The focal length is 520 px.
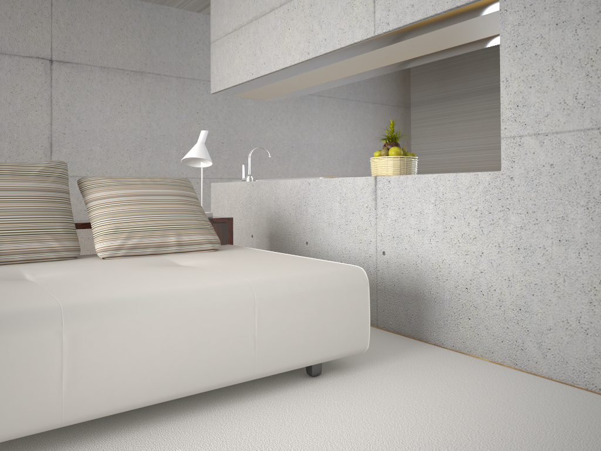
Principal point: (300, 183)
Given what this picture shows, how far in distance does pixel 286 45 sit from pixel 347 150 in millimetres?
3613

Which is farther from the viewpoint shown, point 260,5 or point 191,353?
point 260,5

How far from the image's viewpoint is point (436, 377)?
2524mm

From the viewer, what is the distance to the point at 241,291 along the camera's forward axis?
223 cm

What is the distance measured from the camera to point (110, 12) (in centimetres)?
582

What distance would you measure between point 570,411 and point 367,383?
856 mm

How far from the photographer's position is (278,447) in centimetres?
184

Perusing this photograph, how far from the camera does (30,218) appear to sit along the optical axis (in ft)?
9.60

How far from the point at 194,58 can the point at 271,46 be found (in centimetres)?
214

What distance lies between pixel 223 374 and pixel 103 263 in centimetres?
108

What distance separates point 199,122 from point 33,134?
6.13 feet

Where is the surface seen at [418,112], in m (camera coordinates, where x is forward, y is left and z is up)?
(8.52, -1.94, 1.17)

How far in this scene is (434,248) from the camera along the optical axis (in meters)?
3.09

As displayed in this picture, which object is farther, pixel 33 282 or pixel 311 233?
pixel 311 233

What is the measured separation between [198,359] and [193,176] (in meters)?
4.46

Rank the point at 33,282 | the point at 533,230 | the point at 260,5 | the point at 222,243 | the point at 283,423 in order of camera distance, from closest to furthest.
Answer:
the point at 283,423 < the point at 33,282 < the point at 533,230 < the point at 222,243 < the point at 260,5

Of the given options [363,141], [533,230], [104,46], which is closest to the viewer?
[533,230]

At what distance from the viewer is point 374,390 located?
7.75 ft

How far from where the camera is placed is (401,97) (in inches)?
336

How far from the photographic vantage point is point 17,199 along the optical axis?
9.66 feet

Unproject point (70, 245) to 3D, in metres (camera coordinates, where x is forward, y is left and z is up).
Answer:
(3.02, 1.34, -0.36)

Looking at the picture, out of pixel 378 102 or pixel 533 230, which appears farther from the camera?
pixel 378 102

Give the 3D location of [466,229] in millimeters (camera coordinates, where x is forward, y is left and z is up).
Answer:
(2907, -929, -254)
